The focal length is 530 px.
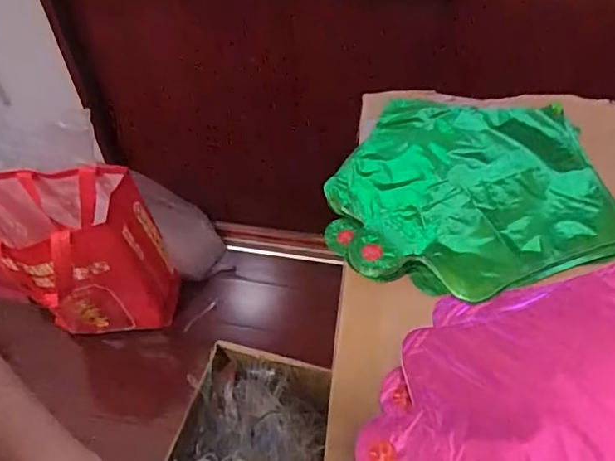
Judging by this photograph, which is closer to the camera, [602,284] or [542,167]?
[602,284]

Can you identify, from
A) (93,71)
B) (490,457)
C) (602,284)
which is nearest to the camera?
(490,457)

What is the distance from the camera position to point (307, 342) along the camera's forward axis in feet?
4.373

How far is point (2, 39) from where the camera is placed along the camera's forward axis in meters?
1.052

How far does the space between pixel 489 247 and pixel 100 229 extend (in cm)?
76.1

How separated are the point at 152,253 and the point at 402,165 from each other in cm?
80.4

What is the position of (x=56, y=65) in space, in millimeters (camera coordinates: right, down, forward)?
(-508, -334, 1085)

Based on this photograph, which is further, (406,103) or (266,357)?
(266,357)

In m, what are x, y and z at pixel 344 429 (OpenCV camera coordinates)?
(0.023, 0.124, 0.328)

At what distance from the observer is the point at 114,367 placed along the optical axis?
136.6 cm

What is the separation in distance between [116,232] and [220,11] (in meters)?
0.449

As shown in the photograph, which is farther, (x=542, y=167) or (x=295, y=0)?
(x=295, y=0)

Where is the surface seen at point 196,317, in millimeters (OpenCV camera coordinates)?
(-268, 212, 1280)

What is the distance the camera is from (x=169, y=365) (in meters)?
1.326

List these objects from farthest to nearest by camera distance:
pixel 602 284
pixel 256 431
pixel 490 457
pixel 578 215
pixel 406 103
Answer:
pixel 256 431, pixel 406 103, pixel 578 215, pixel 602 284, pixel 490 457

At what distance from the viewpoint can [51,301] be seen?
3.416 ft

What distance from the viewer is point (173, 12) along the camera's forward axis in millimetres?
945

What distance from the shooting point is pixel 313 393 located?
0.838 m

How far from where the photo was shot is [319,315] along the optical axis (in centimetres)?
134.4

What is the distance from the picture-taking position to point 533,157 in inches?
18.92

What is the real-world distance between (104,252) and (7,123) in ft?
1.261

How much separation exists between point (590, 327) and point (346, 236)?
0.188 meters

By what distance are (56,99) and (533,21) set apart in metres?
0.932
